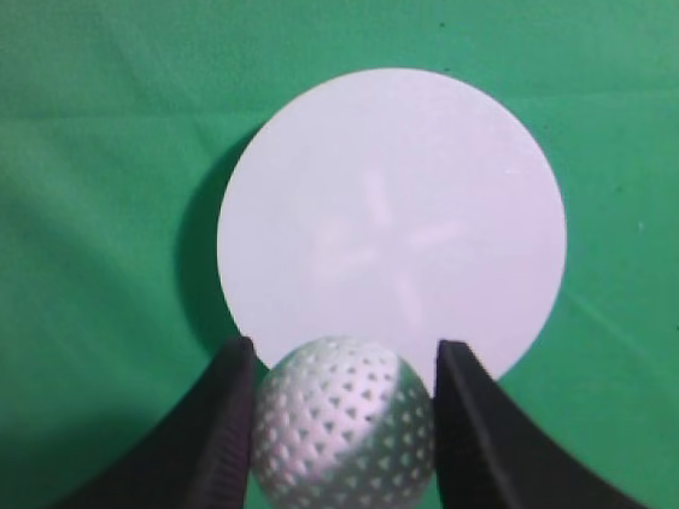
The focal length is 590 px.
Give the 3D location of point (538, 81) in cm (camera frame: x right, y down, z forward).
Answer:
(6.8, -5.9, 20.3)

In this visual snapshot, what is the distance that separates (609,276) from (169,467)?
0.576 ft

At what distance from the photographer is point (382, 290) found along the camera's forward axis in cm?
21.1

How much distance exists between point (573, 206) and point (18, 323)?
0.699 ft

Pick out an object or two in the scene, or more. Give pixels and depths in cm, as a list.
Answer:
- teal-green table (63, 205): 22.8 cm
- ball (341, 436): 10.6 cm
- plate (393, 205): 20.7 cm

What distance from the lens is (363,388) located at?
11.0cm

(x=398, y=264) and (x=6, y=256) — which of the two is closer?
(x=398, y=264)

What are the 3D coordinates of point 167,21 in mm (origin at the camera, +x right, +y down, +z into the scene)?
(-63, -85, 215)

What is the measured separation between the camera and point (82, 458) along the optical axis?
0.784 feet

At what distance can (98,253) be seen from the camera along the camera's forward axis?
229 mm

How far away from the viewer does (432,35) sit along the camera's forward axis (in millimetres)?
205

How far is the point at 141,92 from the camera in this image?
0.219 meters

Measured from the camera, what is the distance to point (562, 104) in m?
0.202

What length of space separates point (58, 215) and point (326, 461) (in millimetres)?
170

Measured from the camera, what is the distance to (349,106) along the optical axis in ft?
0.659

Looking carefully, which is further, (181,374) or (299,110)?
(181,374)

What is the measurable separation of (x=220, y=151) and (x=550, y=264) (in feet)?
0.410
